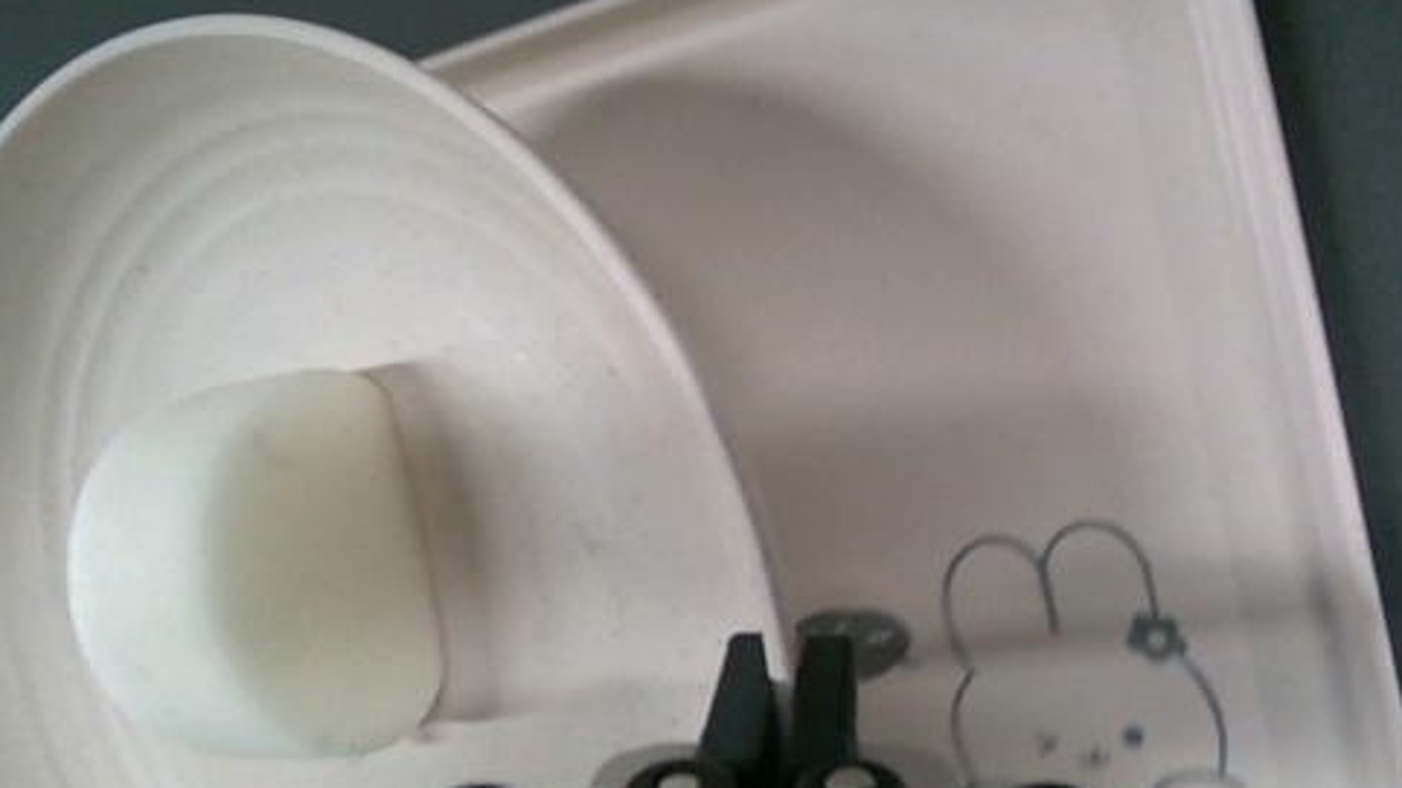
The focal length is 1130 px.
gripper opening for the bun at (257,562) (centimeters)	5.6
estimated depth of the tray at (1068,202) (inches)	8.3
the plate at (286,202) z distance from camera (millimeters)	175
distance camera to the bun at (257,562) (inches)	7.2
